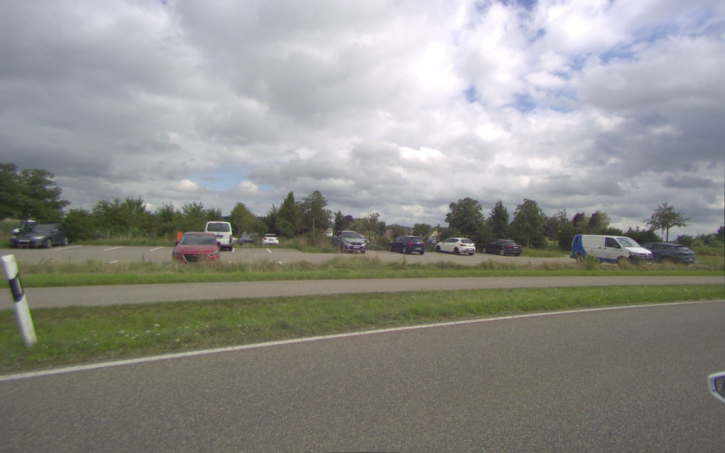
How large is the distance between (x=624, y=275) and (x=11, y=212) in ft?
116

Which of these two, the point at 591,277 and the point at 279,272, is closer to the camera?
the point at 279,272

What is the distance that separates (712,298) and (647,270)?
1077cm

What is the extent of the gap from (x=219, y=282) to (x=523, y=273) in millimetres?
11555

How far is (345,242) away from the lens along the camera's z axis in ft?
91.2

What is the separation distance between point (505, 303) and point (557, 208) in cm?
4485

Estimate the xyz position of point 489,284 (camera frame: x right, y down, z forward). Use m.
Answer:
(3.70, 1.58, 11.11)

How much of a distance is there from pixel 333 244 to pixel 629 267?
18.2 metres

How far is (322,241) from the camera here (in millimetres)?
28720

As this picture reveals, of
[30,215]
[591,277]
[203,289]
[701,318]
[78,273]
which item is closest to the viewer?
[701,318]

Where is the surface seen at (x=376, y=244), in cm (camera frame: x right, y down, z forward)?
(101, 132, 3331)

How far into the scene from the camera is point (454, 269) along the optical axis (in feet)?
47.8

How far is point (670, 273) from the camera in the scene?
56.7 ft

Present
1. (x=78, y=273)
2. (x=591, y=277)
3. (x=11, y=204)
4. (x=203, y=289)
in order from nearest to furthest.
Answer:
(x=203, y=289) < (x=78, y=273) < (x=591, y=277) < (x=11, y=204)

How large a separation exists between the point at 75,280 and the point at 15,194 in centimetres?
2061

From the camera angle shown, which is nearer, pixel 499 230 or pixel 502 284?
pixel 502 284

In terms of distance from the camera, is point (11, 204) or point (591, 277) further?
point (11, 204)

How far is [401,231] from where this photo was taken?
179 ft

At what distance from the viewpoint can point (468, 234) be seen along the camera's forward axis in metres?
37.8

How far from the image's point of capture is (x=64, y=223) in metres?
26.4

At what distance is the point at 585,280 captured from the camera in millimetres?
13480

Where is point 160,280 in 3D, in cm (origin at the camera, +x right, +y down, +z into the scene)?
(-539, 129, 977)

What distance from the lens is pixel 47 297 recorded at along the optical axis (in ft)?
23.0
